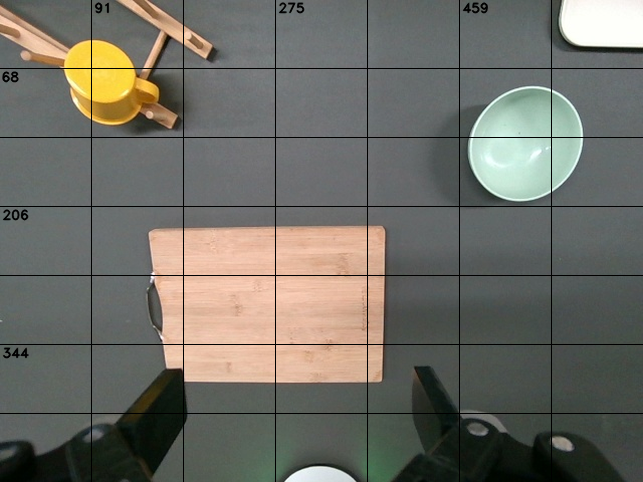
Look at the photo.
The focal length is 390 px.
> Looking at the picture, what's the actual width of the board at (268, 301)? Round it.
33 cm.
